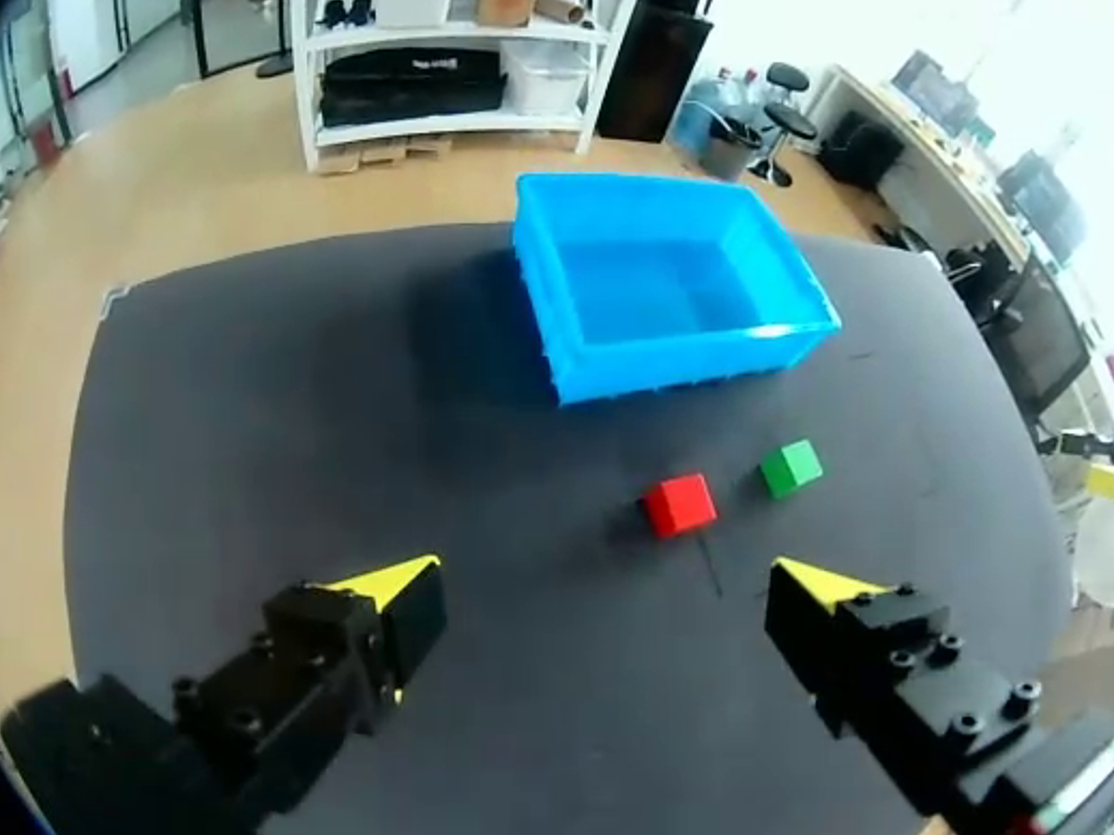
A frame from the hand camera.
Reading the photo left to right like a line of English text, do you come to the green cube located at [795, 464] before or after the photo's centre?
Answer: after
After exchanging the two side halves of this picture, would the right half contain the green cube located at [795, 464]?
Answer: no
